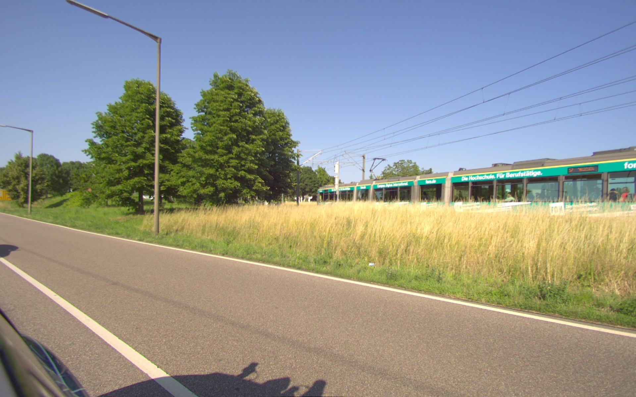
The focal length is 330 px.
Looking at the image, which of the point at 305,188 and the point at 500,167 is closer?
the point at 500,167

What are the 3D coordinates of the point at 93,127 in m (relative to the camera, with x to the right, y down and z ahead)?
(-16.13, -5.01, 24.34)

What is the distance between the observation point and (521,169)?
17.6 metres

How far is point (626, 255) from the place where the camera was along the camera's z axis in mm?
5298

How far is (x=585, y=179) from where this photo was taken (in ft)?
48.4

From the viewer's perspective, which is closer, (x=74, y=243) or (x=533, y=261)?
(x=533, y=261)

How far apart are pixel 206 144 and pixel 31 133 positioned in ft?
83.6

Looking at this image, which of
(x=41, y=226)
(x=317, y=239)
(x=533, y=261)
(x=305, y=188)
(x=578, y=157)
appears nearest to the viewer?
(x=533, y=261)

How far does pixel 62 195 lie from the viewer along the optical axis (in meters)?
78.7

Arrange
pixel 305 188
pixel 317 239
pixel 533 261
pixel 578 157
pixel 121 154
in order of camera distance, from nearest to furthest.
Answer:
pixel 533 261 < pixel 317 239 < pixel 578 157 < pixel 121 154 < pixel 305 188

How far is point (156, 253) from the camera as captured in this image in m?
9.82

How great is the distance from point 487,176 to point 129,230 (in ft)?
66.5

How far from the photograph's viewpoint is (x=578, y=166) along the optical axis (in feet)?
49.4

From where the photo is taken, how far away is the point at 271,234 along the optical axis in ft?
35.3

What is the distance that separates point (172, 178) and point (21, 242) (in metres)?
13.4

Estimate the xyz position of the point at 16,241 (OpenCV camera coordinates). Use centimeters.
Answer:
(-1225, 177, 1364)

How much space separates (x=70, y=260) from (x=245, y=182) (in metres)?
15.9

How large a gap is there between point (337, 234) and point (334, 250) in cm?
240

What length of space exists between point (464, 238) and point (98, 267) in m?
8.70

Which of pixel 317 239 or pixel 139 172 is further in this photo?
pixel 139 172

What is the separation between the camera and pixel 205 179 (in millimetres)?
23277

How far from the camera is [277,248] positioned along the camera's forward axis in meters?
9.88

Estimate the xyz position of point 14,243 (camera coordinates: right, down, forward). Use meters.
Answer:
(-11.57, 1.76, 12.81)
